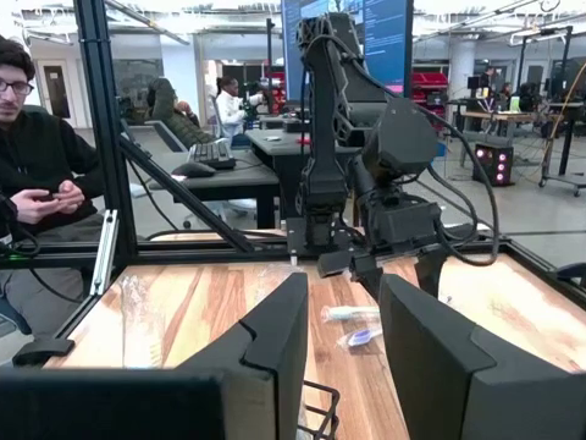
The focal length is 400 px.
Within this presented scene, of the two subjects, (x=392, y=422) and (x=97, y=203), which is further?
(x=97, y=203)

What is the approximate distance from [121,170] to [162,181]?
0.071 metres

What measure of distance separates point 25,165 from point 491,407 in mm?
1639

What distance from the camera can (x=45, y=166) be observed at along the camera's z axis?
4.701ft

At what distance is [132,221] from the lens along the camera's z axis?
2.391 ft

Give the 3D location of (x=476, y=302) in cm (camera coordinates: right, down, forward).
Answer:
(28.0, 12.5, 59.1)

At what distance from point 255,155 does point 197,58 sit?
378.2cm

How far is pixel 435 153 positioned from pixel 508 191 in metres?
4.782

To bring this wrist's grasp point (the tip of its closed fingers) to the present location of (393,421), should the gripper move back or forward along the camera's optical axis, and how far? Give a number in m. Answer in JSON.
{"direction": "forward", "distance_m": 0.273}

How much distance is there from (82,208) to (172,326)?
1096mm

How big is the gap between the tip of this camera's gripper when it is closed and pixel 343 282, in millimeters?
564

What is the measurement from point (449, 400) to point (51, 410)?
0.183 feet

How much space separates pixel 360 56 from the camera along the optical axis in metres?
0.538

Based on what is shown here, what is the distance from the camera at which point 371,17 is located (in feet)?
3.369

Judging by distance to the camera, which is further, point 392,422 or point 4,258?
point 4,258

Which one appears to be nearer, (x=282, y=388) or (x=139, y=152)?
(x=282, y=388)

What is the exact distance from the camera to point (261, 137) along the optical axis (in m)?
1.436

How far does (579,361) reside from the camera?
458mm

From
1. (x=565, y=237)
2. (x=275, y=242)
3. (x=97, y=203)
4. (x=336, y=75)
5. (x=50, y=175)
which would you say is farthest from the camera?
(x=565, y=237)

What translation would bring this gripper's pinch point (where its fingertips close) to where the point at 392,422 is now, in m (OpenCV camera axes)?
(0.083, 0.178, 0.273)

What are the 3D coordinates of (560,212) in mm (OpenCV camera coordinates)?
(2623, -78, 3759)

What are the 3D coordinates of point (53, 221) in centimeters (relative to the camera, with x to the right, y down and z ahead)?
(-79.1, 0.6, 133.1)

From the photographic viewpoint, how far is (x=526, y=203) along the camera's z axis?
13.272ft

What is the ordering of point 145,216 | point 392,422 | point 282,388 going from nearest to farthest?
point 282,388 < point 392,422 < point 145,216

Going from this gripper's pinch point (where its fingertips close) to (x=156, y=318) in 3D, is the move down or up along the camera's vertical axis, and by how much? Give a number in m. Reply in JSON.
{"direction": "down", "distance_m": 0.121}

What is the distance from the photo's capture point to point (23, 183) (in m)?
1.363

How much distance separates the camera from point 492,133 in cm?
512.8
